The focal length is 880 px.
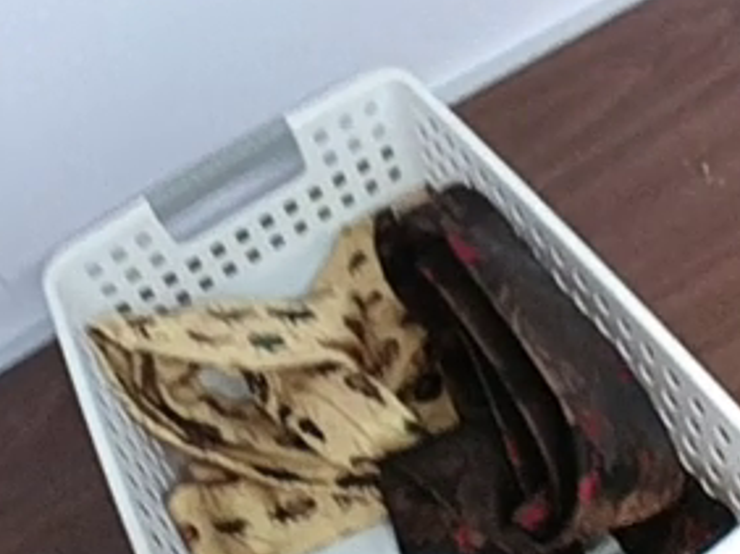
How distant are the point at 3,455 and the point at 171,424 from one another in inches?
4.78

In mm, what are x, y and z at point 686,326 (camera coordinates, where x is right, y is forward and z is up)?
(151, 405, -25)

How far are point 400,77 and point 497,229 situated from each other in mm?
112

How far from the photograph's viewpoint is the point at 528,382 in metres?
0.31

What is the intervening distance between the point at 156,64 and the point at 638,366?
301mm

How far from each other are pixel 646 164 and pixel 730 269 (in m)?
0.08

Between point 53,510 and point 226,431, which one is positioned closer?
point 226,431

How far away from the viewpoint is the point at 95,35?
0.44 m

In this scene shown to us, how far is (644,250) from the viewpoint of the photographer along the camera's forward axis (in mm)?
438

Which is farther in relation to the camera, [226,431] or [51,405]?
[51,405]

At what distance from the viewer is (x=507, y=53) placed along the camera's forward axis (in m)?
0.56

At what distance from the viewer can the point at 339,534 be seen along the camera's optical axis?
38.2 centimetres

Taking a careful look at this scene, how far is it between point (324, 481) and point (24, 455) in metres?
0.19

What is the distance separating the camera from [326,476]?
38.4cm

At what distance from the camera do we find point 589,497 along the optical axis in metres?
0.28

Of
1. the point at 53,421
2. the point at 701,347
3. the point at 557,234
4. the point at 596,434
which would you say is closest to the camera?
the point at 596,434

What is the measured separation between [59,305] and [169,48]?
156mm

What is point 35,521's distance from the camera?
43.8cm

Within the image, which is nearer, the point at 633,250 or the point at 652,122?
the point at 633,250

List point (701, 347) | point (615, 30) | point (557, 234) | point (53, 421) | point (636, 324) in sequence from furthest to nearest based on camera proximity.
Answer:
point (615, 30)
point (53, 421)
point (701, 347)
point (557, 234)
point (636, 324)

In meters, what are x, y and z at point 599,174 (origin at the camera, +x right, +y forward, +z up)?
(0.127, 0.474, 0.056)

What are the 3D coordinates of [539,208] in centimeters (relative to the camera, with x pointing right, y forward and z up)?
(7.0, 36.2, 2.8)

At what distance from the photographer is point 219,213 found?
17.58 inches
